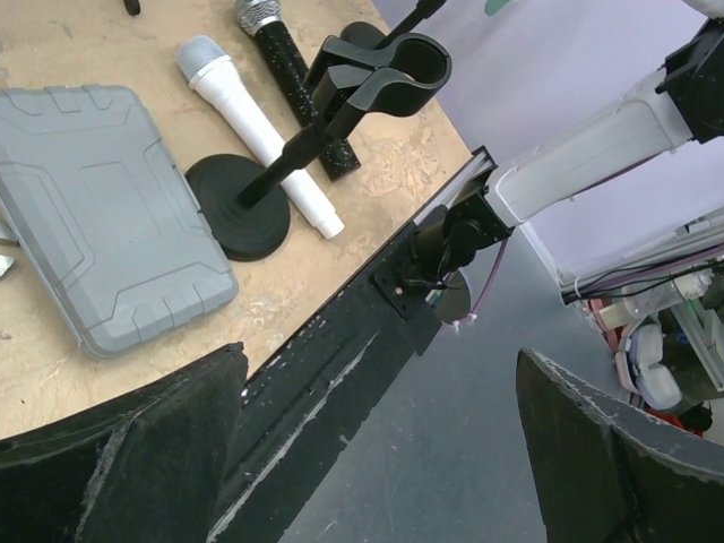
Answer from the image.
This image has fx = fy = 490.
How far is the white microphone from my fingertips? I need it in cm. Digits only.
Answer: 42
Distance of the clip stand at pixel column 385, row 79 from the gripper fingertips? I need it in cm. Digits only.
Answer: 22
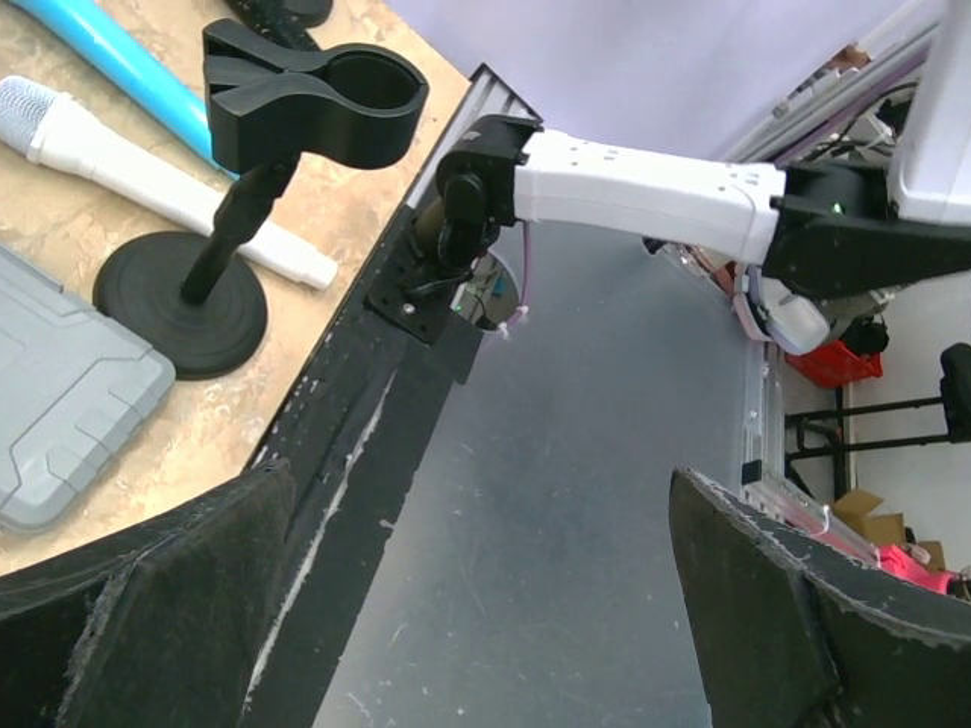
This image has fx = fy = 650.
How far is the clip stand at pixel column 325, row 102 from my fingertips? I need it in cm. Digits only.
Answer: 21
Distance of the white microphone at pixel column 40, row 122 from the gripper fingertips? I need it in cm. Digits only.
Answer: 42
